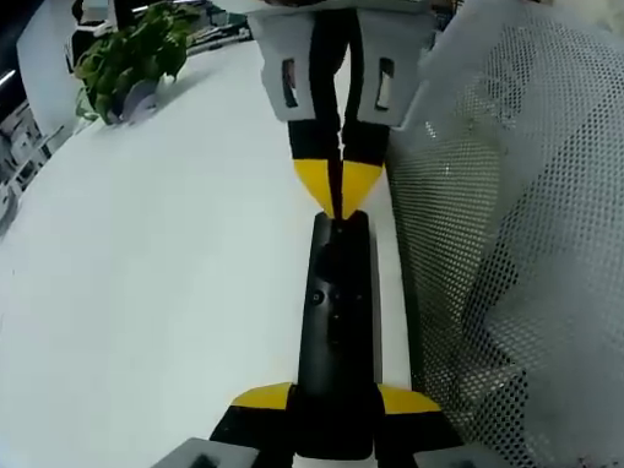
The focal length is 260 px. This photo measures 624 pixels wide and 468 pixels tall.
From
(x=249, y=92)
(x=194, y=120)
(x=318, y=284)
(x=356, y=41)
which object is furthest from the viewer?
(x=249, y=92)

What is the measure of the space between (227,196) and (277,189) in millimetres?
47

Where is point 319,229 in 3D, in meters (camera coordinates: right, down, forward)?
(0.005, -0.003, 0.170)

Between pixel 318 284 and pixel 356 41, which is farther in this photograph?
pixel 318 284

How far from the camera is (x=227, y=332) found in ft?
0.479

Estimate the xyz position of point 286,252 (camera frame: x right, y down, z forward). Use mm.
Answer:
(-18, 13, 180)

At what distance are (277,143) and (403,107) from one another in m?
0.193

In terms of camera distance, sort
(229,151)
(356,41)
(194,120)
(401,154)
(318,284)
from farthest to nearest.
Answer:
1. (194,120)
2. (229,151)
3. (401,154)
4. (318,284)
5. (356,41)

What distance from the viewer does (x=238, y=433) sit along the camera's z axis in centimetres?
5.9

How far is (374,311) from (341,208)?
6.7 centimetres

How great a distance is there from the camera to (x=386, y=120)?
11.4cm

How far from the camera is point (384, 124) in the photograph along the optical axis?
0.115m

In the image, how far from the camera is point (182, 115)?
397 millimetres

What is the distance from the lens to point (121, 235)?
0.699ft

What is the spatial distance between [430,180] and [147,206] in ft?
0.914

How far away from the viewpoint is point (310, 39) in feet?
0.313

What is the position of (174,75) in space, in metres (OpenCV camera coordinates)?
(-0.366, -0.419, 0.513)

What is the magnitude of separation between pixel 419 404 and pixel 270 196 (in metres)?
0.189

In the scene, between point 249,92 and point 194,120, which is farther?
point 249,92

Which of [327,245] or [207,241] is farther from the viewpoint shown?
[207,241]

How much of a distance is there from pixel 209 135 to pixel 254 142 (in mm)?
86

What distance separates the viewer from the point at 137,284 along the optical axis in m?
0.174

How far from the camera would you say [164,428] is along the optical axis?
0.105m
